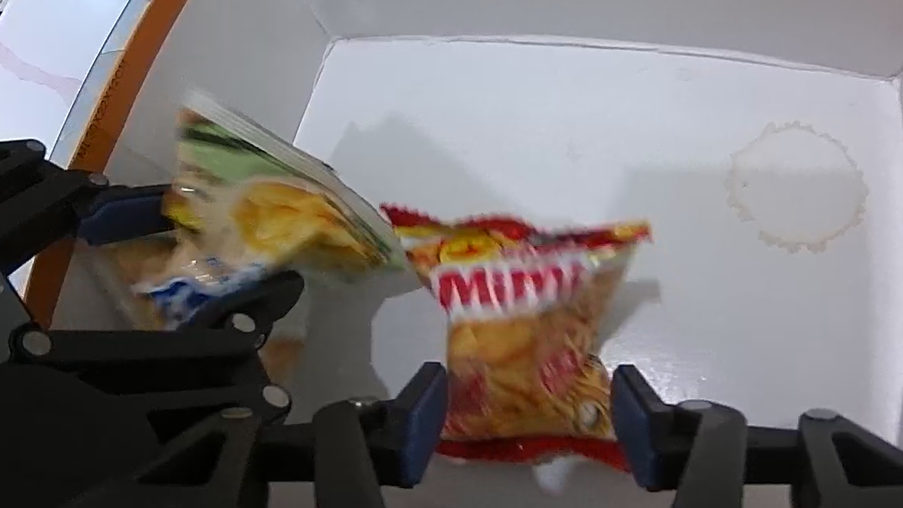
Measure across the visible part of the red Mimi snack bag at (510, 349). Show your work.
Physical size ≈ 6.7 cm
Endpoints: (506, 441), (518, 219)
Size in the image = √((518 - 506)² + (441 - 219)²) = 222 px
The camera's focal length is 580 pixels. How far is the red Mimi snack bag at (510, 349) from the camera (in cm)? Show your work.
Depth = focal length × physical size / size in the image = 580 × 6.7 / 222 = 17.5 cm
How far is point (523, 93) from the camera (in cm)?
25.4
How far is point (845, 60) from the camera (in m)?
0.22
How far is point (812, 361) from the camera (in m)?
0.19
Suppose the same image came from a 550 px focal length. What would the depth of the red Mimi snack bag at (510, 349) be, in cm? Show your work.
Depth = focal length × physical size / size in the image = 550 × 6.7 / 222 = 16.6 cm
